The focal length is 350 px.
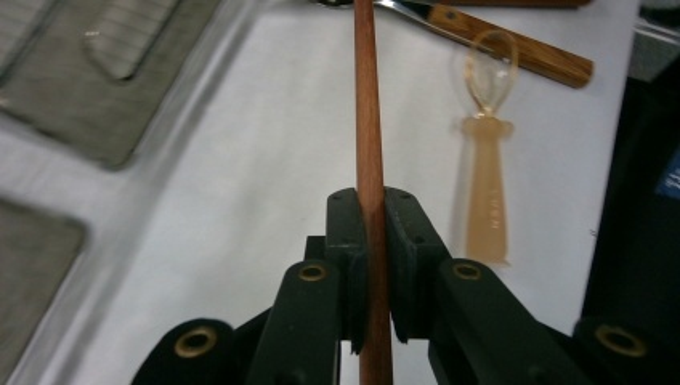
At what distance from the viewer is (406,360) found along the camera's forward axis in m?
0.160

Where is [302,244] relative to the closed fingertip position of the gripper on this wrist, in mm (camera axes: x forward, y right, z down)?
(59, -28, 18)

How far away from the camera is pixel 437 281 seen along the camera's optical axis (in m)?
0.070

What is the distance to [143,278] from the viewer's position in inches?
6.54

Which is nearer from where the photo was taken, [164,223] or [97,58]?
[97,58]

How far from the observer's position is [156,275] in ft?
0.547

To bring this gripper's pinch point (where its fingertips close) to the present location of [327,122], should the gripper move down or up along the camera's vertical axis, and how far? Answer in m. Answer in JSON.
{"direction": "up", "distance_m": 0.046}

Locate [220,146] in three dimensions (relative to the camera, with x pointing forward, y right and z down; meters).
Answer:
(0.186, -0.064, -0.025)

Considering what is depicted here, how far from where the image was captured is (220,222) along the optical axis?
0.175 meters

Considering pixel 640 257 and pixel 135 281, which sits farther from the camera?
pixel 640 257

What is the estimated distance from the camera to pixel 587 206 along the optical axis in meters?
0.183

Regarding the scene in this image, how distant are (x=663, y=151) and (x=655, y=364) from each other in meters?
0.244

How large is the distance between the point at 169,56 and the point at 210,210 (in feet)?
0.273

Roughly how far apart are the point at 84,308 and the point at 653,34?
1482 mm

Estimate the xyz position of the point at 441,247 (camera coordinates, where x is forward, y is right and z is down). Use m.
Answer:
(0.075, 0.022, 0.012)

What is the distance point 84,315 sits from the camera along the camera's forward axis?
0.160 meters

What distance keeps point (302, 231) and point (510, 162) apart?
118 millimetres

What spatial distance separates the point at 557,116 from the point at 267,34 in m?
0.175

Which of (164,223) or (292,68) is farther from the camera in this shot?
(292,68)

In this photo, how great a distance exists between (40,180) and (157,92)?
7.4 cm

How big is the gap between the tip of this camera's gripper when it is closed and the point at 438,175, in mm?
85

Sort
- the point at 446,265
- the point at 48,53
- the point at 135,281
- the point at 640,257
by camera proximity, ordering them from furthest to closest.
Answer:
1. the point at 640,257
2. the point at 135,281
3. the point at 48,53
4. the point at 446,265

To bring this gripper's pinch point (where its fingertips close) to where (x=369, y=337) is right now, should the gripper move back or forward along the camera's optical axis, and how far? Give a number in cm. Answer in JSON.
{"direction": "back", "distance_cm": 3.0}

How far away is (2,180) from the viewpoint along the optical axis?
0.176 metres

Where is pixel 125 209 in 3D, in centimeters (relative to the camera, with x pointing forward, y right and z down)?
(17.5, -10.8, 0.8)

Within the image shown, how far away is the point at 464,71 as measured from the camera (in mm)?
204

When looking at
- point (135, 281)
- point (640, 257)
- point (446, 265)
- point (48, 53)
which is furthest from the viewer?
point (640, 257)
